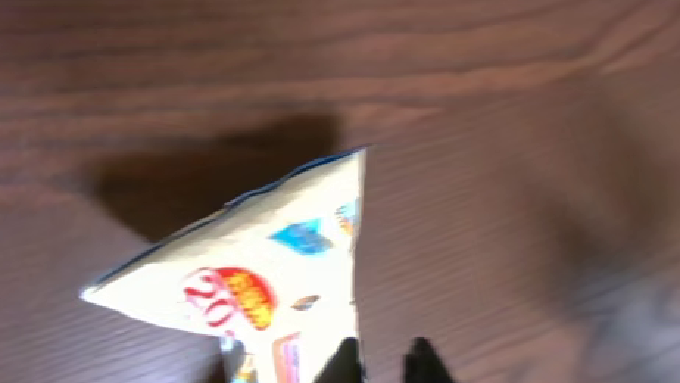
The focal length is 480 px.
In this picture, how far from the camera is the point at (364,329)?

27.3 cm

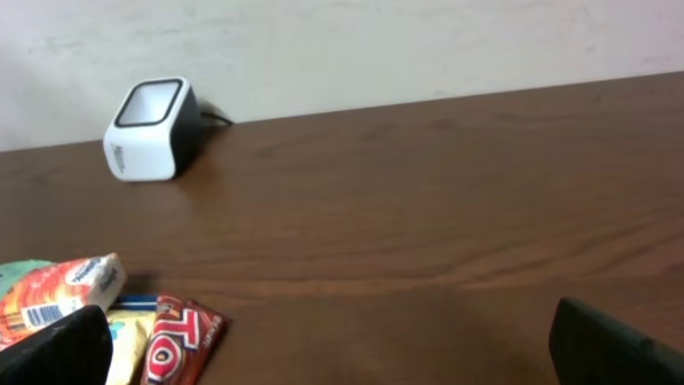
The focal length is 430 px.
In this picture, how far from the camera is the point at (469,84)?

57.8 cm

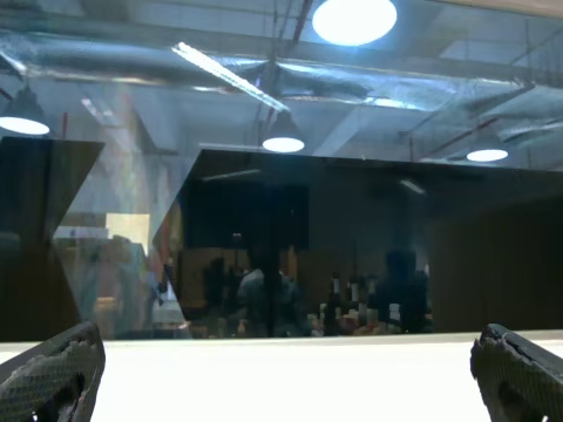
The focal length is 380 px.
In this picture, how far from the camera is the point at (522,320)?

93.8 cm

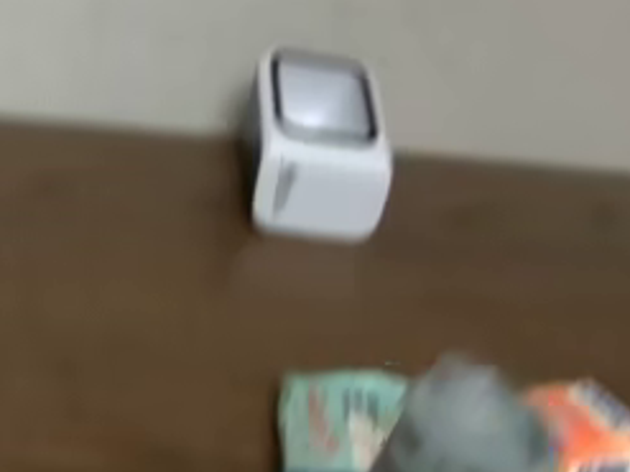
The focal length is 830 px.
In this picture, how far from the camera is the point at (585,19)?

72.2 cm

